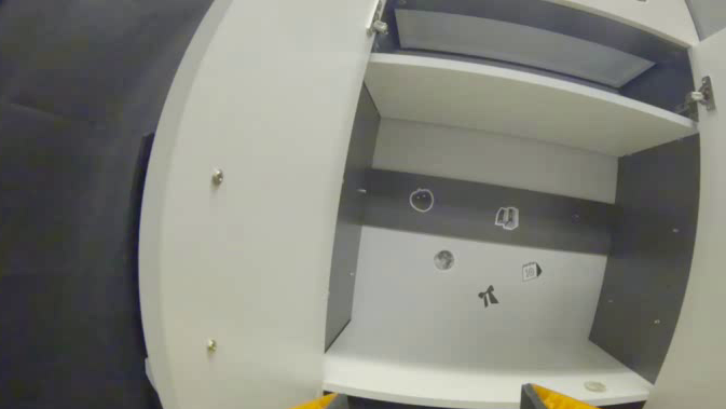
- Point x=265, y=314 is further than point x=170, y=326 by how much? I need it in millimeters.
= 101
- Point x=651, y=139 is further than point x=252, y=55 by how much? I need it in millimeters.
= 251
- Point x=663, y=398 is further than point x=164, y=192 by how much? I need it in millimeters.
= 125
